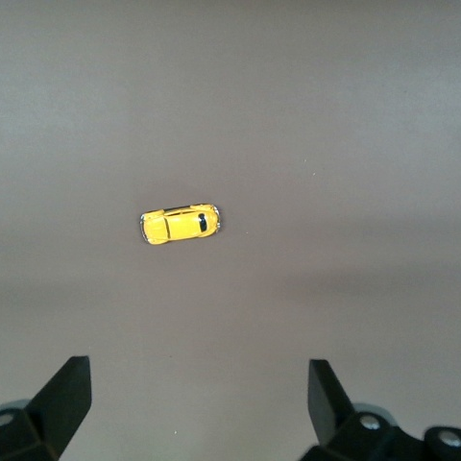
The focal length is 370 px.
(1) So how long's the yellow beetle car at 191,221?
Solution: 112 millimeters.
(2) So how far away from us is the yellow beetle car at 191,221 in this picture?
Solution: 508 millimeters.
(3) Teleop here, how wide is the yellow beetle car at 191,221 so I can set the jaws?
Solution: 45 millimeters.
